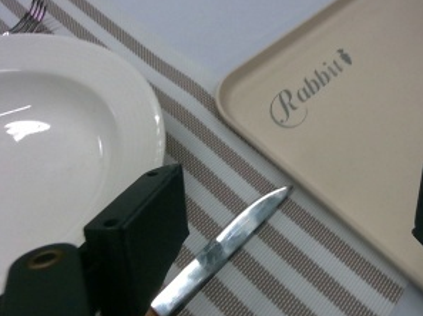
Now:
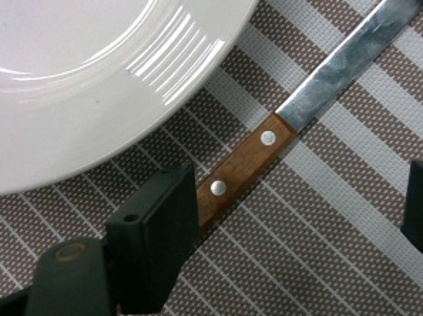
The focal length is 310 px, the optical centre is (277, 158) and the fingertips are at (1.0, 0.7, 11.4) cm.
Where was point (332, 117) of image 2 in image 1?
[195, 303]
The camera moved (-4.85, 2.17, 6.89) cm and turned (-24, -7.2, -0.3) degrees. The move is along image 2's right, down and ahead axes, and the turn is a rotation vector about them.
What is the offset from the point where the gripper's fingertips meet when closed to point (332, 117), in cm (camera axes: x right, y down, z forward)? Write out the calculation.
In image 1: (195, 303)
Lens distortion: small
Corrected for the turn = (195, 303) rotated by (24, 7.2, 0.3) degrees = (241, 162)
Parallax in x = 241 − 332 = -91 px
Pixels from centre = 241 − 277 = -36 px
Depth = (focal length × move right − pixels from centre × move ahead) ÷ parallax = (310 × (-4.85) − (-36) × 6.89) ÷ (-91) = (-1503.5 − (-248.04)) ÷ (-91) = -1255.46 ÷ (-91) = 13.8 cm
Right of the camera = (x − centre x) × depth ÷ focal length = (332 − 277) × 13.8 ÷ 310 = 2.4 cm
Down from the camera = (y − centre y) × depth ÷ focal length = (117 − 158) × 13.8 ÷ 310 = -1.8 cm
Offset = (right, down, depth) − fingertips = (2.4, -1.8, 13.8) − (1.0, 0.7, 11.4) = (1.4, -2.5, 2.4) cm
Between the fingers? no
